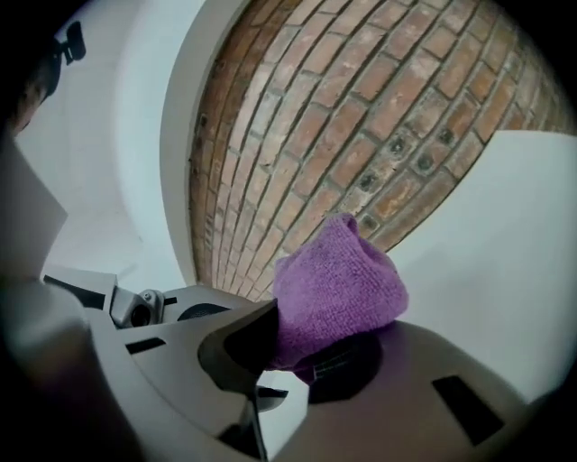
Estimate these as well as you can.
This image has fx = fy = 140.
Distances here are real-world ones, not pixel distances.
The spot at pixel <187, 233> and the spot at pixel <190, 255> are 19 cm apart.
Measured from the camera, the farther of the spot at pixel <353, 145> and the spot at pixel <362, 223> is the spot at pixel <362, 223>.
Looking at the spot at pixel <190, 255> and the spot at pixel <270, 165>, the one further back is the spot at pixel <190, 255>.
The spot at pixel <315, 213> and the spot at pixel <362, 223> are 12 cm apart.
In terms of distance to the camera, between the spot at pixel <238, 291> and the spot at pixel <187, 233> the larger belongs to the spot at pixel <238, 291>.
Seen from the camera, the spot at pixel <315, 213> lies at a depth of 34 cm.
